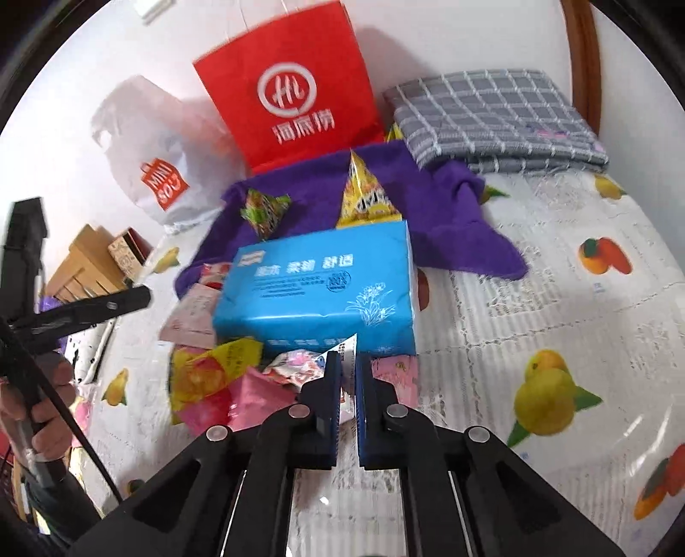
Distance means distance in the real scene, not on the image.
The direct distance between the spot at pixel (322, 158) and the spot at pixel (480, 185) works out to 23.8 cm.
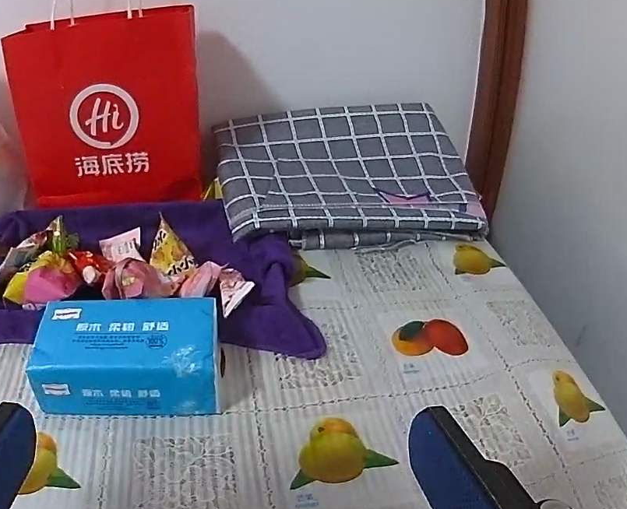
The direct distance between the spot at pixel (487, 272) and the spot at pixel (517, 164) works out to 26.5 cm.
